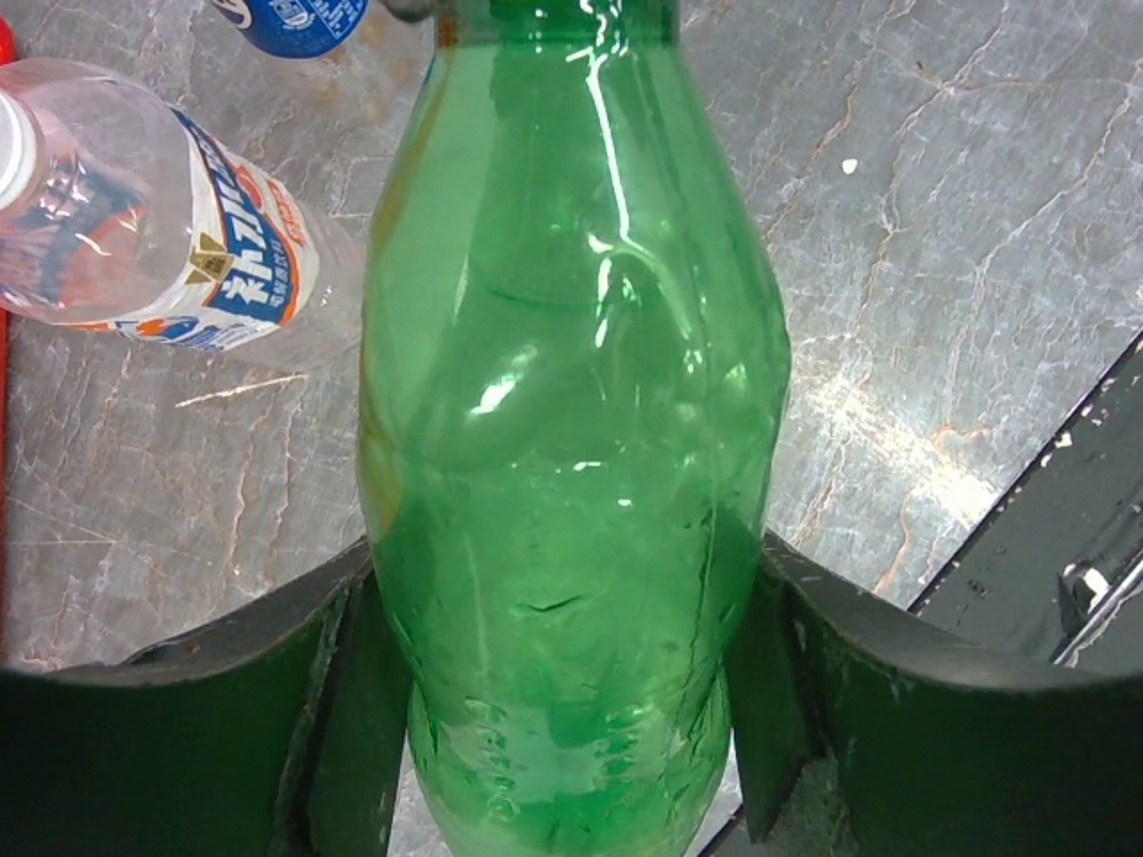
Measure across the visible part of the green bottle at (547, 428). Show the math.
Physical size ~ 5.2 cm
Endpoints: (359, 428), (779, 428)
Size in the image = 779 - 359 = 420 px
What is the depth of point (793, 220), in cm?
32.3
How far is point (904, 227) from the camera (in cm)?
32.0
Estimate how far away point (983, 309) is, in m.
0.32
